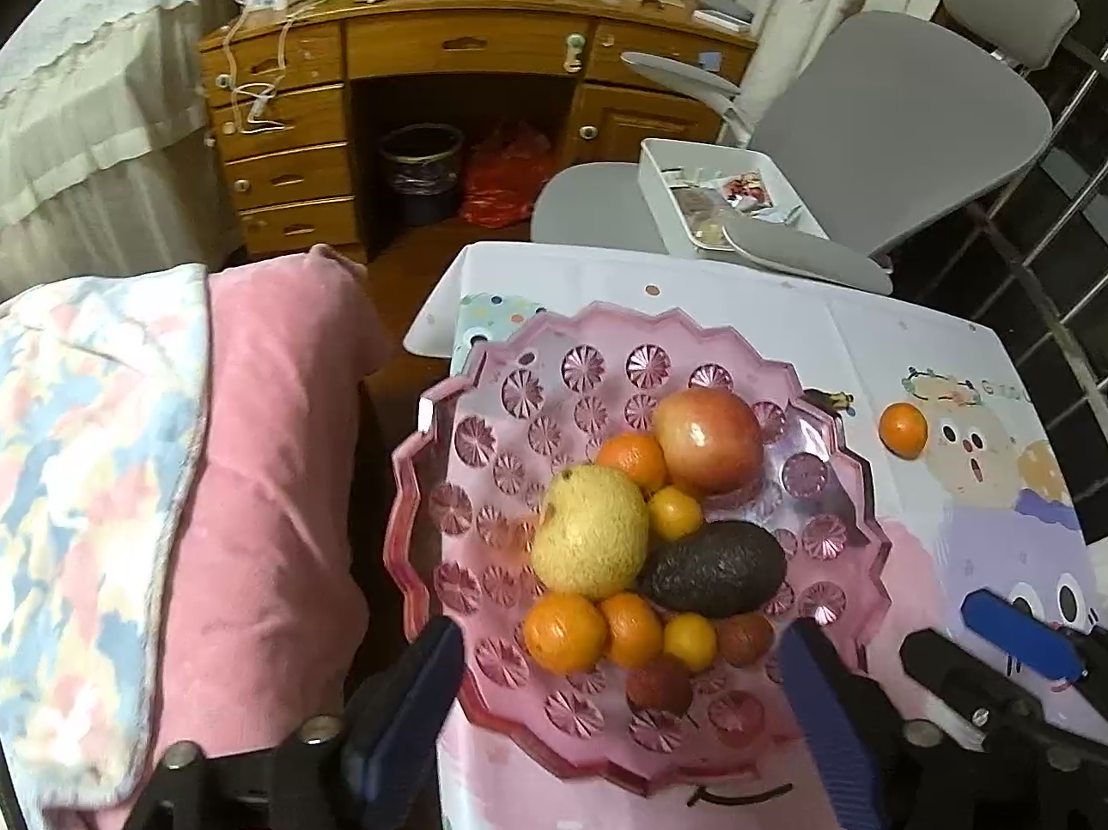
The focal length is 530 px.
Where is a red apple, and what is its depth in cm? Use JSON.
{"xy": [709, 440], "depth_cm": 28.8}
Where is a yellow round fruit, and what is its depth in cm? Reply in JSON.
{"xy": [590, 529], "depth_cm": 25.7}
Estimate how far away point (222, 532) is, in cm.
39.1
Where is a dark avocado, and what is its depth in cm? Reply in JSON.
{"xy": [713, 568], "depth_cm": 27.5}
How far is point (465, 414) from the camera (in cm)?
28.6
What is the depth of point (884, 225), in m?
0.582
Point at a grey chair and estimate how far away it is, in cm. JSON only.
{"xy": [892, 122], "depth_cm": 55.2}
